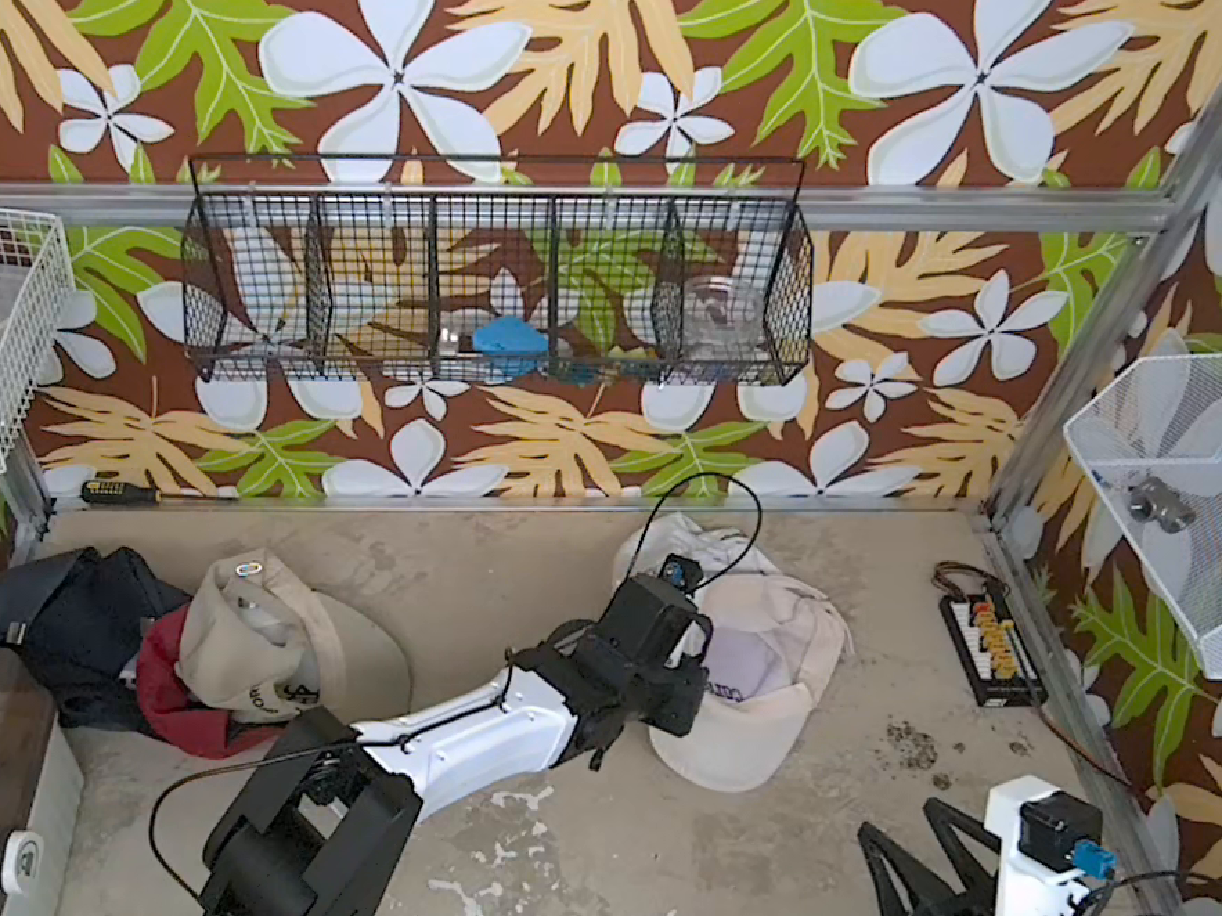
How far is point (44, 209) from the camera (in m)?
0.925
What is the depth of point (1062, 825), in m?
0.511
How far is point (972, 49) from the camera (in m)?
0.862
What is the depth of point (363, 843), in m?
0.554
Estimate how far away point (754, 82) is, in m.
0.878
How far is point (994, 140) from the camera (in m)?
0.922
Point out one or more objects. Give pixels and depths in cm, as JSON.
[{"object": "black baseball cap", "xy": [83, 613], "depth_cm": 102.5}, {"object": "maroon baseball cap", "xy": [191, 727], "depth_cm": 90.2}, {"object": "small dark object in basket", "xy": [1149, 500], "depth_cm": 86.5}, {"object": "blue object in basket", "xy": [512, 343], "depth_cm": 96.2}, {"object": "black wire basket", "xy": [346, 270], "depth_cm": 99.8}, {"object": "black orange device", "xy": [997, 651], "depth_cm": 107.5}]
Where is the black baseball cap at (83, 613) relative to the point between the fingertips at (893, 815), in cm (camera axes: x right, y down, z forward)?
-66.1, -12.7, 37.4
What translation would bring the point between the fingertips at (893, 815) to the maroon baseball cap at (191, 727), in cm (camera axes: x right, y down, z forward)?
-51.9, -2.7, 25.1
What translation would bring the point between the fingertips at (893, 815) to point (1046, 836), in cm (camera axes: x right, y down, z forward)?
2.3, -1.7, -13.2
